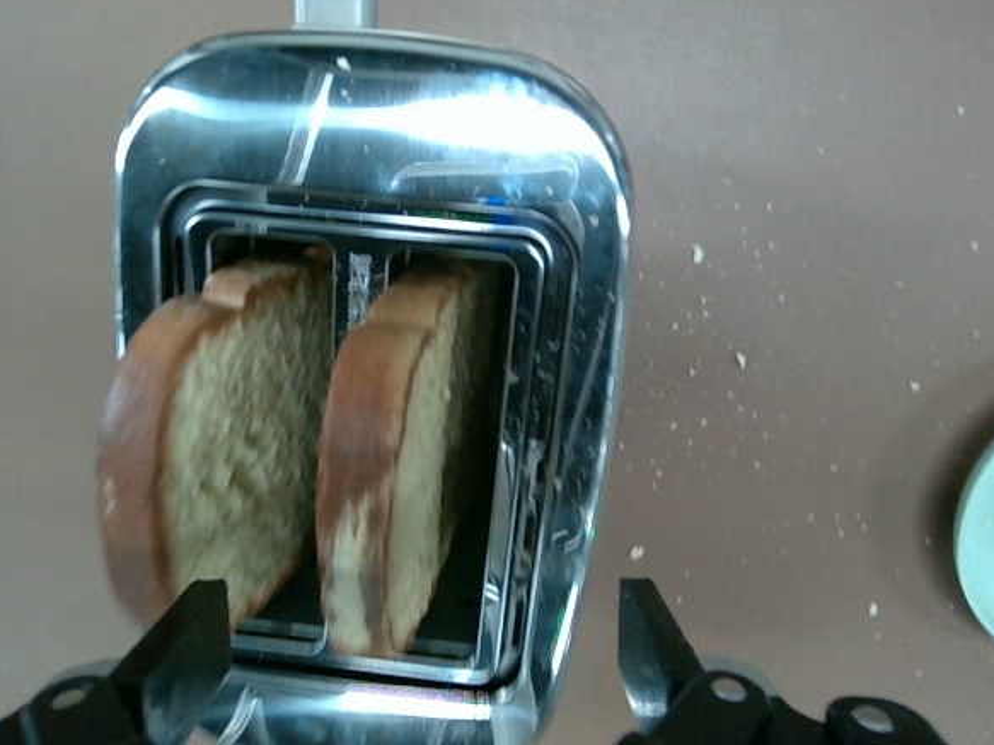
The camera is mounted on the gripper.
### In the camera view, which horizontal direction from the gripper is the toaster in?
left

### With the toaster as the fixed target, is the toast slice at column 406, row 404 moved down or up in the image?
up

